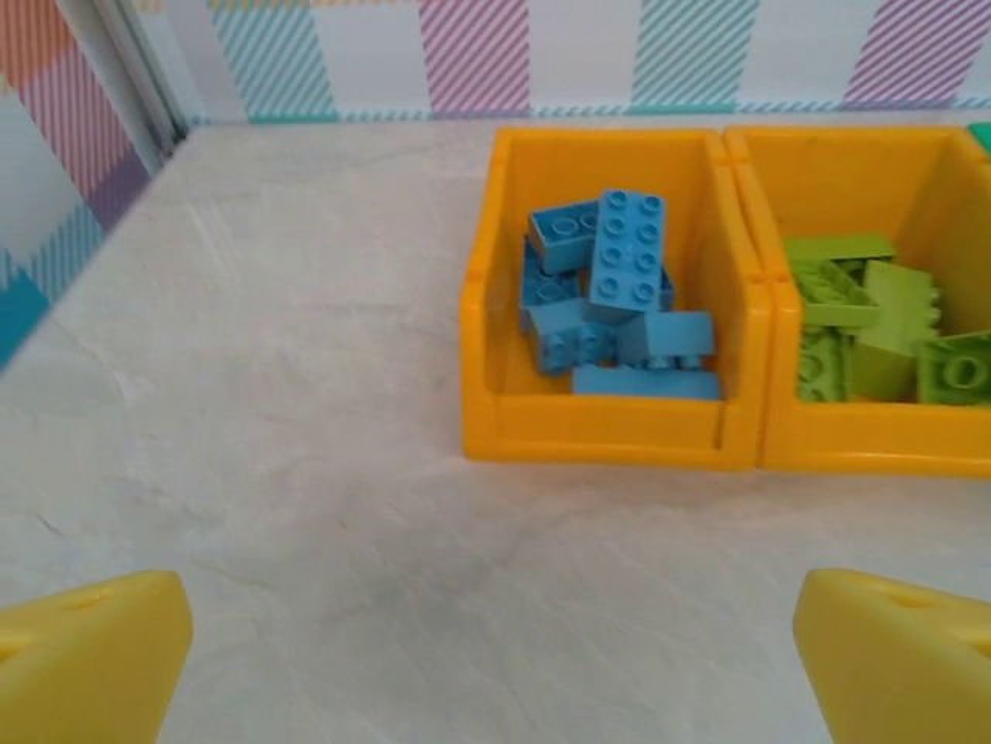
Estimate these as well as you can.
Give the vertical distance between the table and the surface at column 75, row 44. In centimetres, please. 7.3 cm
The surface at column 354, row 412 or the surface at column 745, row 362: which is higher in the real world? the surface at column 745, row 362
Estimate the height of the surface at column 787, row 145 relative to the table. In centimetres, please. 7.3 cm
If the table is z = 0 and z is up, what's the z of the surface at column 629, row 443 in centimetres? 3.4 cm
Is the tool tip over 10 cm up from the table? yes
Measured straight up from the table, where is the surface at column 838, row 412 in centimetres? 4.5 cm
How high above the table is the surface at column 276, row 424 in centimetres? 0.0 cm
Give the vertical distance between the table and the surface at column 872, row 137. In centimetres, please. 7.7 cm
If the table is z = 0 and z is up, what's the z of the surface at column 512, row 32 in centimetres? 5.2 cm
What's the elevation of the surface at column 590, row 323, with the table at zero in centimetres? 3.5 cm
